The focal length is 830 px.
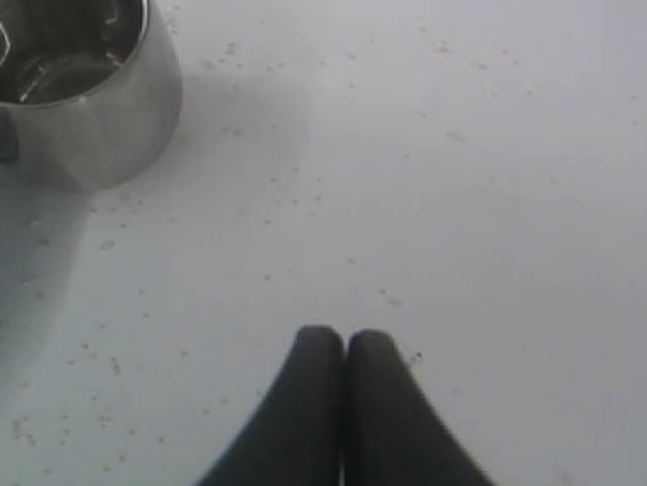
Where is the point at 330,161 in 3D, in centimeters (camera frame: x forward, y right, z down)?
(34.4, 0.3, -3.4)

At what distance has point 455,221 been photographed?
0.335 meters

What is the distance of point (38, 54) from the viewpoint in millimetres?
328

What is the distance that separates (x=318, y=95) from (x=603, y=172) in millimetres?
125

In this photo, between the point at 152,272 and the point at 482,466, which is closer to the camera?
the point at 482,466

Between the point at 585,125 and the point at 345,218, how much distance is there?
0.113m

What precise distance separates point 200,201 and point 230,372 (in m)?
0.071

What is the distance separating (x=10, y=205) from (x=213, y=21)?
11.8 cm

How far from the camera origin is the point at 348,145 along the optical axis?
0.347 metres

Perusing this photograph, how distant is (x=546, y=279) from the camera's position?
1.068 feet

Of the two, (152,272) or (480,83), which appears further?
(480,83)

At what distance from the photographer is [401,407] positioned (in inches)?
3.79

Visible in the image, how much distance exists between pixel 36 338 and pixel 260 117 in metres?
0.124

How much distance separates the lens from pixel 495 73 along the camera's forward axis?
36.2 centimetres

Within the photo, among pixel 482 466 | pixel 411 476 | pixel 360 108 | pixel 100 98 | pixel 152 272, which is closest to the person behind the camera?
pixel 411 476

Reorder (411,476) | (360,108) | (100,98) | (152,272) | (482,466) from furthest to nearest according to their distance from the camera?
(360,108) → (152,272) → (482,466) → (100,98) → (411,476)

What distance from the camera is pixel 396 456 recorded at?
0.282 feet

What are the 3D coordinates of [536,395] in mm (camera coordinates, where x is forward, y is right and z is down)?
(308, 78, 56)

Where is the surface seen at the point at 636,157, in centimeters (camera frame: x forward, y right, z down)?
(34.6, 13.2, -3.6)

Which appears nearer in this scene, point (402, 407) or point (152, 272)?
point (402, 407)

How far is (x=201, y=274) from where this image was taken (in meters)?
0.325

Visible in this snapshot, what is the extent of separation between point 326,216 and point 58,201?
0.107 meters

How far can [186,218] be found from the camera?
334 mm
